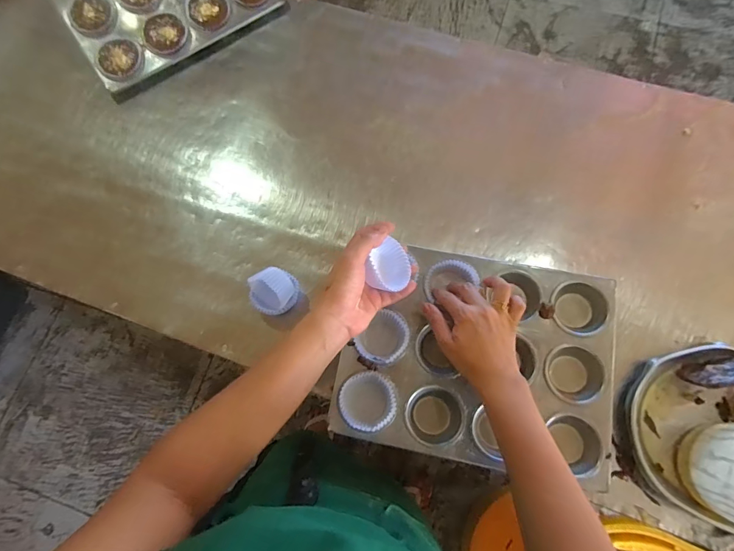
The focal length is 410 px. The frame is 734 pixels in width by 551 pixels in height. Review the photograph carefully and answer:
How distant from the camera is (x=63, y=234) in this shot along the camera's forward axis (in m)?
0.600

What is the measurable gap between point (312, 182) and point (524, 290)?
0.339 meters

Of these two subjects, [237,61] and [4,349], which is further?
[4,349]

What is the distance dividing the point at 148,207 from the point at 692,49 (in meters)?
2.174

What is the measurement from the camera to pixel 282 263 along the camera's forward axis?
1.922ft

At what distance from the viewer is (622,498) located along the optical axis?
497 millimetres

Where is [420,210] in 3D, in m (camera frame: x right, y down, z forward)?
(0.077, -0.095, 0.606)

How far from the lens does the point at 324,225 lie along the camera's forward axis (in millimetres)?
601

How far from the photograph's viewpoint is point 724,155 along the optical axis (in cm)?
62.5

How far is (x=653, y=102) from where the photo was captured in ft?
2.124

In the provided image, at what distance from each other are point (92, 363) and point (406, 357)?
137.8cm

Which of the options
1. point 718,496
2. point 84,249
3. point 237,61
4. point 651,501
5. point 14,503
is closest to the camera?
point 718,496

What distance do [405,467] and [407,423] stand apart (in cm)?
91.0

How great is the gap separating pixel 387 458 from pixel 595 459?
35.57 inches

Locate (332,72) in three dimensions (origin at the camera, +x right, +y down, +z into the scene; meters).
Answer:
(-0.058, -0.324, 0.658)

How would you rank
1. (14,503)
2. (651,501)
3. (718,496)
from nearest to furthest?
(718,496) < (651,501) < (14,503)

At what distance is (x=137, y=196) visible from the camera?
60.7cm

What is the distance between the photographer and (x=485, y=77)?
2.177 ft

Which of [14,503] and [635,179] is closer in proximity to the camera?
[635,179]

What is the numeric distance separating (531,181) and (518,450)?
393 mm

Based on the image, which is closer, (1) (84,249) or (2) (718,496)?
(2) (718,496)

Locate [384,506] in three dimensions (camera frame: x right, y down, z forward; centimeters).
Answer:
(1.9, 25.8, 45.0)

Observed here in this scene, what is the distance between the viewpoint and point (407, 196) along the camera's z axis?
61.2cm
